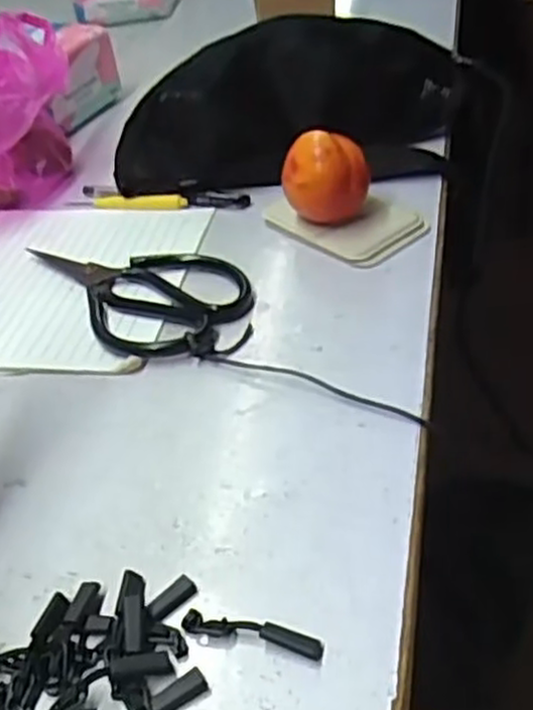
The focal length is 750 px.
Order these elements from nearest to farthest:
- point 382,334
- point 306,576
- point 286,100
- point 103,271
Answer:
point 306,576
point 382,334
point 103,271
point 286,100

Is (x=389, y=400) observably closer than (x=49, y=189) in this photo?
Yes

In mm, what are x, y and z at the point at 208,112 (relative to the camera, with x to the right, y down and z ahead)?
(-45, -181, 579)

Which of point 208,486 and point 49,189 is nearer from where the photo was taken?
point 208,486

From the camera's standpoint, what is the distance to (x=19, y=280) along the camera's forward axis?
20.82 inches

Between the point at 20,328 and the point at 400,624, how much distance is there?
1.032 ft

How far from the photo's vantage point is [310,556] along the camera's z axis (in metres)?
0.325

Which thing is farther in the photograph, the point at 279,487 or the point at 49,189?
the point at 49,189

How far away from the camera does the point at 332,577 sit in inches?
12.38

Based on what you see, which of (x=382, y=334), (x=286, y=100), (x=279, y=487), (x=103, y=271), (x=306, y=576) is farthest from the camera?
(x=286, y=100)

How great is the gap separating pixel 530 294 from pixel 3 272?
4.643 ft

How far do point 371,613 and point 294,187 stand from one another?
0.292m

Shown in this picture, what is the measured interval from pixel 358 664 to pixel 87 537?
0.466 ft

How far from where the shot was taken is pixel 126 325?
47.9 centimetres

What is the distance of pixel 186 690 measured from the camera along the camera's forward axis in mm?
279

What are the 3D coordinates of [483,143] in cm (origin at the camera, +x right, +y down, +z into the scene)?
(16.7, -16.1, 59.6)

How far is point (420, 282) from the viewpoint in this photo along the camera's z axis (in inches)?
18.55

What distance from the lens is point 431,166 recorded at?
0.579 metres

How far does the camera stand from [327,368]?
414 millimetres

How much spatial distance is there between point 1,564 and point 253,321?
202 mm

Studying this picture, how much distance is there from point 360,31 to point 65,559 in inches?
17.73

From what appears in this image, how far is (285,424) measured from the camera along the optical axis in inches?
15.26

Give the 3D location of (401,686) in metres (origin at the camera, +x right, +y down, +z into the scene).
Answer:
(0.051, 0.126, 0.274)
